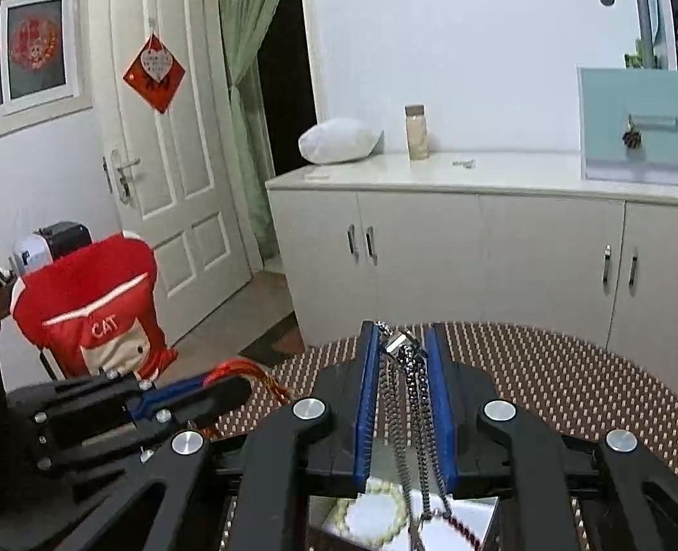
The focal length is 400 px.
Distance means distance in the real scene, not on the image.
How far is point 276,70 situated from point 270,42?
0.613ft

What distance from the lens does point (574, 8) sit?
0.880 meters

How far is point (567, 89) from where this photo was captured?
102.9cm

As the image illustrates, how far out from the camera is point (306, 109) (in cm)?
219.3

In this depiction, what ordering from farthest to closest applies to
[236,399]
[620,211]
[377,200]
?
1. [377,200]
2. [620,211]
3. [236,399]

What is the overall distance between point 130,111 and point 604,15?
6.448ft

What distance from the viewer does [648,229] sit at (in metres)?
0.705

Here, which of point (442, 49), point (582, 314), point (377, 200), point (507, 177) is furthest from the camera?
point (442, 49)

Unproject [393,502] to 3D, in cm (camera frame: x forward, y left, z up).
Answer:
(30.8, -4.0, -20.1)

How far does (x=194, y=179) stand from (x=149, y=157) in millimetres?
336

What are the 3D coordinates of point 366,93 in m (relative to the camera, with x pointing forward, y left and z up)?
(1.494, -0.097, 0.734)

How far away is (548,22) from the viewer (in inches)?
37.65

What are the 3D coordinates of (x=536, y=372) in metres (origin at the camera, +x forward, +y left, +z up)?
(0.412, -0.223, -0.118)

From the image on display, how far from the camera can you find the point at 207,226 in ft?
7.081

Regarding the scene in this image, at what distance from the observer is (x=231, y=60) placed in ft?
6.791

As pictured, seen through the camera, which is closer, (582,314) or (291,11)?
(582,314)

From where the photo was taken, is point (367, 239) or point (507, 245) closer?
point (507, 245)

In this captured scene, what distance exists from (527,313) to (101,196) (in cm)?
176.1

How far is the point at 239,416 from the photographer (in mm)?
446

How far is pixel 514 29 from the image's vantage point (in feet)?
3.408

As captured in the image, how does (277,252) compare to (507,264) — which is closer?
(507,264)

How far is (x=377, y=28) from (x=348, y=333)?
3.876 feet

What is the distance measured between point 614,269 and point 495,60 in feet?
2.674
